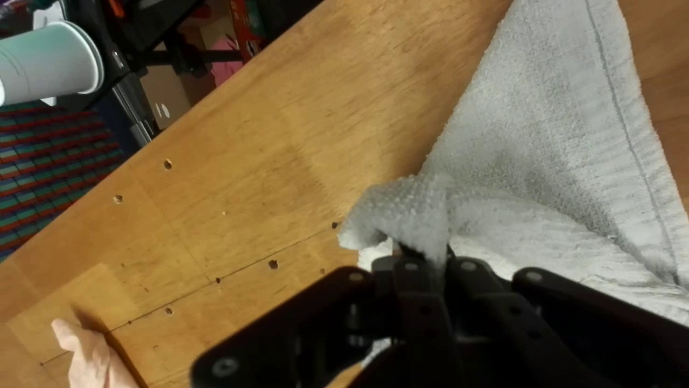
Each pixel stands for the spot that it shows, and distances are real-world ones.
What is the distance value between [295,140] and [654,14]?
23.3 cm

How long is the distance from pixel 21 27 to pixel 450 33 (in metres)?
0.608

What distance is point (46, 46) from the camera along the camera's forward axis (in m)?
0.458

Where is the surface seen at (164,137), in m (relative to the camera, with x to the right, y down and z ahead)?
(-0.161, -0.052, 0.350)

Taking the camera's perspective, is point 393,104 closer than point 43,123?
Yes

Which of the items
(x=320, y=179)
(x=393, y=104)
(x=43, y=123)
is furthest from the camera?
(x=43, y=123)

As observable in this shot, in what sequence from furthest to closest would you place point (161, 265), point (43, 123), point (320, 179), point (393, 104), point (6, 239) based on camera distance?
point (43, 123) → point (6, 239) → point (161, 265) → point (320, 179) → point (393, 104)

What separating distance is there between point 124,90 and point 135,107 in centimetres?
6.9

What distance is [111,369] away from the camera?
474mm

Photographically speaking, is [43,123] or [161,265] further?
[43,123]

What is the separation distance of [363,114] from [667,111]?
7.13 inches

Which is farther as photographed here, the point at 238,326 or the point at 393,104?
the point at 238,326

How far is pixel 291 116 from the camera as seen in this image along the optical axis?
11.96 inches

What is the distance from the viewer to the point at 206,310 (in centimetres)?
41.4

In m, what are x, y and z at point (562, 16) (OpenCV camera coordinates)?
(0.112, -0.093, 0.205)

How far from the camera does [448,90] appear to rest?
0.855 feet

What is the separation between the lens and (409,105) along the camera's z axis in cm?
27.2

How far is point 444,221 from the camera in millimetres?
152

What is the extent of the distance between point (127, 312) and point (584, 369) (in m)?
0.500

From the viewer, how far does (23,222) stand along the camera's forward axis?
3.435ft

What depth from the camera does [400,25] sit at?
10.06 inches

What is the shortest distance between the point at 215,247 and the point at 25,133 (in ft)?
3.615

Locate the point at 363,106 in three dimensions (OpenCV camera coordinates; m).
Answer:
(0.012, -0.064, 0.283)
